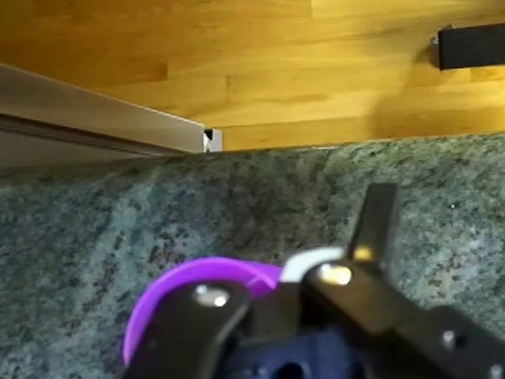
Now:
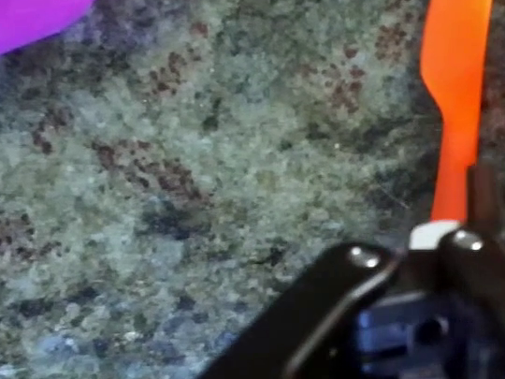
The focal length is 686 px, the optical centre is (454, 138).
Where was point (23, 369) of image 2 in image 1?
out of view
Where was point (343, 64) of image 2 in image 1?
out of view
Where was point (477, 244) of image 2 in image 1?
on the gripper
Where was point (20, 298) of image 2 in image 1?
out of view
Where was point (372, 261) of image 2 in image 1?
on the gripper
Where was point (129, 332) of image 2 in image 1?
out of view
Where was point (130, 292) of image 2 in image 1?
out of view
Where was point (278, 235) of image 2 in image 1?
out of view
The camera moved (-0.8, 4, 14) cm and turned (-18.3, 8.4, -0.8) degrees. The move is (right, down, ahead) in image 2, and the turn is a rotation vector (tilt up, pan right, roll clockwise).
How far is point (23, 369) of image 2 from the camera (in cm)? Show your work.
In image 1: out of view, so can't triangulate
Depth ≈ 26.1 cm
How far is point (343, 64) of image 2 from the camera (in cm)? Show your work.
In image 1: out of view, so can't triangulate
Depth ≈ 24.5 cm
